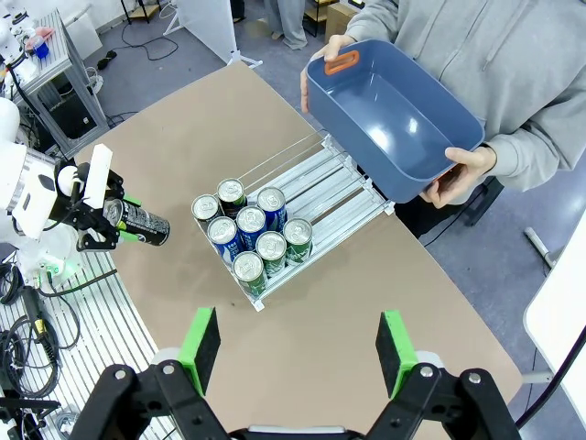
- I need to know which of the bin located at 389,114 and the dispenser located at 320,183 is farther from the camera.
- the dispenser
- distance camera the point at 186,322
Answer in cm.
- around 63.9 centimetres
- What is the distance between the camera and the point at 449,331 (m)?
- around 0.632 metres
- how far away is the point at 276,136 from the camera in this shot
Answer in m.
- around 0.818 metres
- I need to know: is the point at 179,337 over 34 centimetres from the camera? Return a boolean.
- true
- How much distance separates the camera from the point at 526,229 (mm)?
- around 1668 millimetres
